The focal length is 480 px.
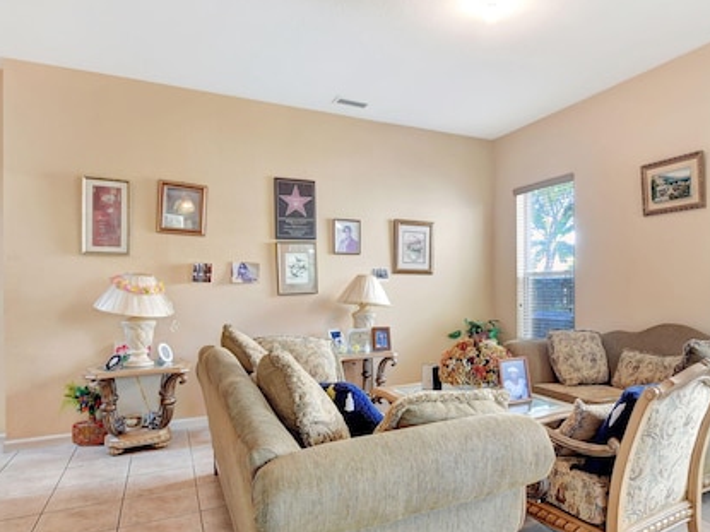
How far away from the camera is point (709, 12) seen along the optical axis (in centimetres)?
271

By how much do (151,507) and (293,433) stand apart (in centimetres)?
165

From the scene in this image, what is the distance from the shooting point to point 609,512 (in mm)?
1654

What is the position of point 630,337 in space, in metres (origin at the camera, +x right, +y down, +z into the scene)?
(2.21, 0.58, 3.57)

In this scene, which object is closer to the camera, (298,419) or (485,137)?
(298,419)

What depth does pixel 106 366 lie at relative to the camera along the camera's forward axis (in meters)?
3.81

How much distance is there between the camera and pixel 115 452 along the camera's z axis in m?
3.76

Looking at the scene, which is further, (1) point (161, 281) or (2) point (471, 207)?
(2) point (471, 207)

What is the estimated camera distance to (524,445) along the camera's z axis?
153cm

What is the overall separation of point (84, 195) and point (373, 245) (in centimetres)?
243

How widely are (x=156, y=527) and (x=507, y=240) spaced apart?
410cm

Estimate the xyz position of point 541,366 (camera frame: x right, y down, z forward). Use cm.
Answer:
(152, 82, 373)

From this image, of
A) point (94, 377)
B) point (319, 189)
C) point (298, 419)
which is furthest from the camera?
point (319, 189)

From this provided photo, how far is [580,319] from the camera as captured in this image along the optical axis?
13.7ft

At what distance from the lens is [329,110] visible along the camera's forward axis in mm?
4754

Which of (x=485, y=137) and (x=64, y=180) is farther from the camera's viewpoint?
(x=485, y=137)

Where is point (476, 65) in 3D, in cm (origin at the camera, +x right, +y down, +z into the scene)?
(94, -153, 361)

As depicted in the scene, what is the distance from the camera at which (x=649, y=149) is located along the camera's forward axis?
3.54 metres

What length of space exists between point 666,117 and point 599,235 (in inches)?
42.4

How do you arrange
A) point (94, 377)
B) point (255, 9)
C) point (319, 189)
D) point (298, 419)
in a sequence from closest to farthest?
point (298, 419) → point (255, 9) → point (94, 377) → point (319, 189)

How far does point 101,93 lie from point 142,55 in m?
0.63

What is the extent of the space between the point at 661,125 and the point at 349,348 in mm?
3177

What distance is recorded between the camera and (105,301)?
3745 millimetres
